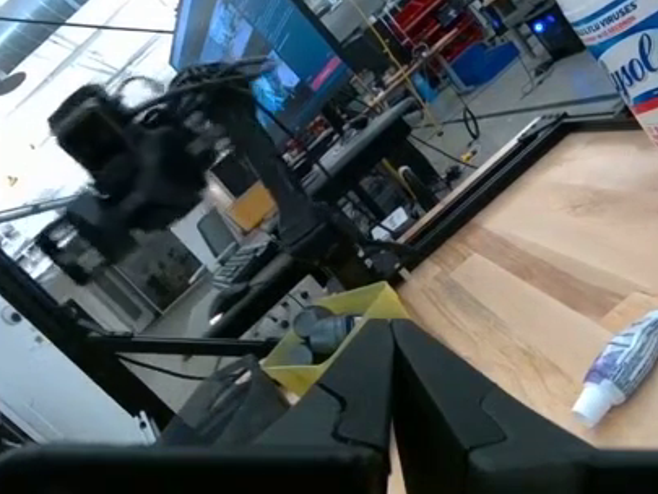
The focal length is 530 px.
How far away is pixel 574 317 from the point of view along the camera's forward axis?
41.9 centimetres

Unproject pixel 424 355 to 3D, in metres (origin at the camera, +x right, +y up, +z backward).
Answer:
(0.016, -0.017, -0.085)

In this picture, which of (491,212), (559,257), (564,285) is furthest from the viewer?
(491,212)

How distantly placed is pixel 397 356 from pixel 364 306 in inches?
21.40

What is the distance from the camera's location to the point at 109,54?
4.346 meters

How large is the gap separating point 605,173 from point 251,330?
0.783 meters

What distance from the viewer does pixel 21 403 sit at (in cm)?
363.8

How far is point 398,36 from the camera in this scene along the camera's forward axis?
17.299 ft

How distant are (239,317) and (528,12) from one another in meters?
5.432

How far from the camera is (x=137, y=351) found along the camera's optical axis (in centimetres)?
77.4

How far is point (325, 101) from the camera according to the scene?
3.843 ft

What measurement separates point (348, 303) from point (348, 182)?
0.750 meters

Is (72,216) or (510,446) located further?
(72,216)

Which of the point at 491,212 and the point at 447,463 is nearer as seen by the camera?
the point at 447,463

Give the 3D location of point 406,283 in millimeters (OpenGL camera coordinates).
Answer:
(111, -52, -744)

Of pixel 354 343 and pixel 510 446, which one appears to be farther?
pixel 354 343

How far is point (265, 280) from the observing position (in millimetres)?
1175

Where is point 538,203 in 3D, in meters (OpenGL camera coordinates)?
(0.257, 0.053, -0.640)

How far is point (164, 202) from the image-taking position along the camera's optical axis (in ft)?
1.422

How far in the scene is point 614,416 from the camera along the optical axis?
0.312 metres

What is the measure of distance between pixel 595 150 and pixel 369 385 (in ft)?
2.201

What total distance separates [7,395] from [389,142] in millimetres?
3524

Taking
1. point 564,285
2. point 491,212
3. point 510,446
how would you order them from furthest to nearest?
point 491,212 > point 564,285 > point 510,446
